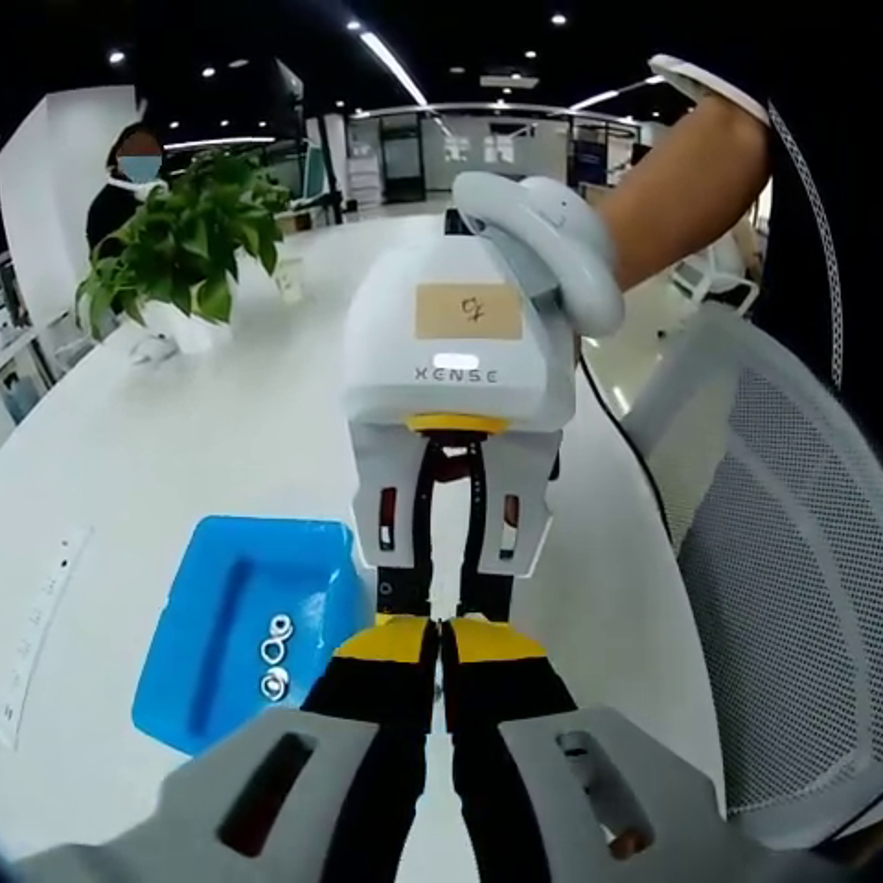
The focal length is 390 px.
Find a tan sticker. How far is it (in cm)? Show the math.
Pixel: (479, 311)
Edges: (416, 311), (521, 311)
Size in the image = 521 - 416 = 105 px
True size ~ 2.6 cm
Distance = focal length * true size / size in the image = 390 * 2.6 / 105 = 9.7 cm
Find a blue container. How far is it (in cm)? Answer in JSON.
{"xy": [251, 571], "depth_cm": 26.8}
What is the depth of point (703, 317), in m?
0.282
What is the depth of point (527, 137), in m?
4.385
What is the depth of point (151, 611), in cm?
23.6
